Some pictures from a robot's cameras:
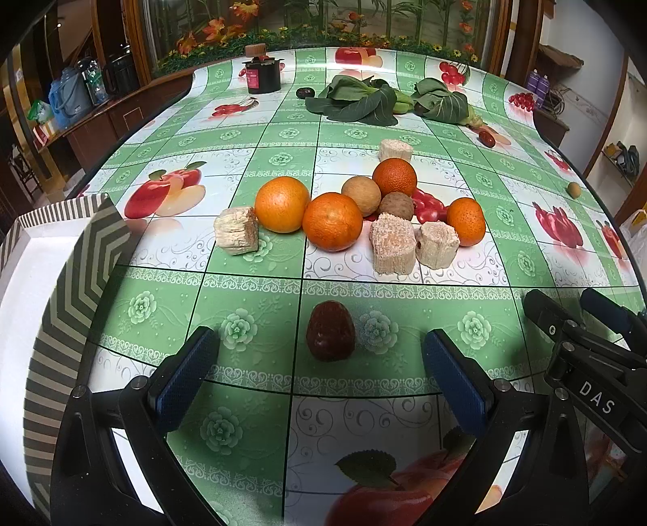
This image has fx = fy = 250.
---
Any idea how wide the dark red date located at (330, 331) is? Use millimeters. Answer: 22
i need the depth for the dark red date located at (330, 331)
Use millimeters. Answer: 104
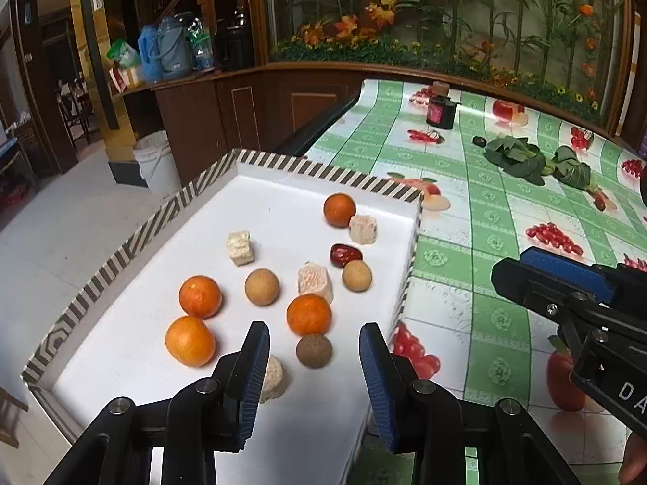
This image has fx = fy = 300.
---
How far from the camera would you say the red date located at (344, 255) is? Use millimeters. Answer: 242
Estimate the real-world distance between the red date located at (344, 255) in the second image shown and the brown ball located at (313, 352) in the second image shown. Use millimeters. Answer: 91
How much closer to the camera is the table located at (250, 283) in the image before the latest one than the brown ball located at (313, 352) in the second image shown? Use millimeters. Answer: 48
